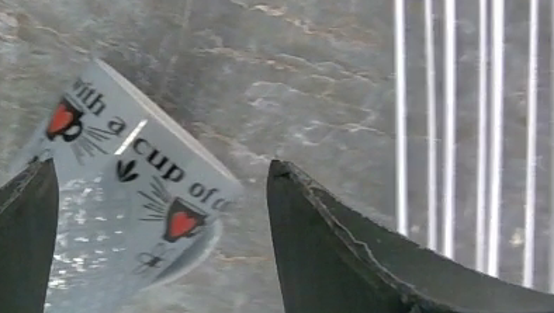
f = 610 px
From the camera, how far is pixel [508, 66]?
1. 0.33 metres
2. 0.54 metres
1. 0.33 metres
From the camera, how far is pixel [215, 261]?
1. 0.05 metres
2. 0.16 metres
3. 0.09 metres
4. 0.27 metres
4. 0.27 metres
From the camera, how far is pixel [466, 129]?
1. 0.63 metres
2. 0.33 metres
2. 0.33 metres
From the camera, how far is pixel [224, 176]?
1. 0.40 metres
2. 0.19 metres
2. 0.19 metres
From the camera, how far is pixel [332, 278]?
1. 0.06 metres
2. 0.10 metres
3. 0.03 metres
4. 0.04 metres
2. 0.10 metres
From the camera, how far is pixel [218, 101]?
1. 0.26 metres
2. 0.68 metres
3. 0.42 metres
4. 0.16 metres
1. 0.26 metres
